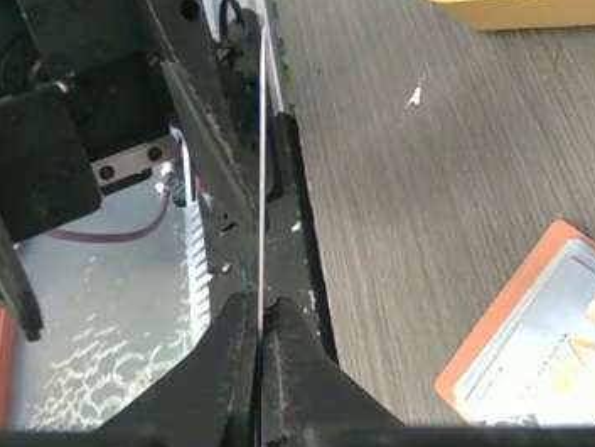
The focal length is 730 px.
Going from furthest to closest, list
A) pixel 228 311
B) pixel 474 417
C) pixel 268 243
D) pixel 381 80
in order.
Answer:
1. pixel 268 243
2. pixel 381 80
3. pixel 474 417
4. pixel 228 311

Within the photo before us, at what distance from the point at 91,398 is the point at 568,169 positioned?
45.9 centimetres

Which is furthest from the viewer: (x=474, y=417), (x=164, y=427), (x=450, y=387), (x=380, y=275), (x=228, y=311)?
(x=380, y=275)

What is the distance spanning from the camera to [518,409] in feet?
1.063

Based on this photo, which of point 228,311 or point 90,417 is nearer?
point 228,311

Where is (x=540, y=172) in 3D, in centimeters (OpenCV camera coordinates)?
(12.1, -2.5, 36.9)

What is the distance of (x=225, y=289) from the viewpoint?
1.755ft

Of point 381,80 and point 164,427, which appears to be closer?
point 164,427

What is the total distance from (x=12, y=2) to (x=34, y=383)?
57.1 cm

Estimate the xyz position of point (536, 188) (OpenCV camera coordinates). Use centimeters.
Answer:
(11.9, -1.8, 36.7)

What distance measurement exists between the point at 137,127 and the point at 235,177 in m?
0.076

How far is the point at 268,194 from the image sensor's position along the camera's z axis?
0.525 metres

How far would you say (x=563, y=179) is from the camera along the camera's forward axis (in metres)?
0.358

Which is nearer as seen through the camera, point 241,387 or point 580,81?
point 241,387

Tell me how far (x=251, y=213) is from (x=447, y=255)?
19.8 cm

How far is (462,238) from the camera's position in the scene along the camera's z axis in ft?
1.289

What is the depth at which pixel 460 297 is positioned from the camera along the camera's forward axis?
0.382 meters

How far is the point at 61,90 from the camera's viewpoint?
0.257 metres

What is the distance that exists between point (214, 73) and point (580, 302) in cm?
18.8

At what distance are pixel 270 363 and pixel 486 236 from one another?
297 mm

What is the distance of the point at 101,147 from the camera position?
279mm

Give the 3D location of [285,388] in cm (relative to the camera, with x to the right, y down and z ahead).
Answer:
(-0.2, 2.1, 9.2)

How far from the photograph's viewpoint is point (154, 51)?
256mm
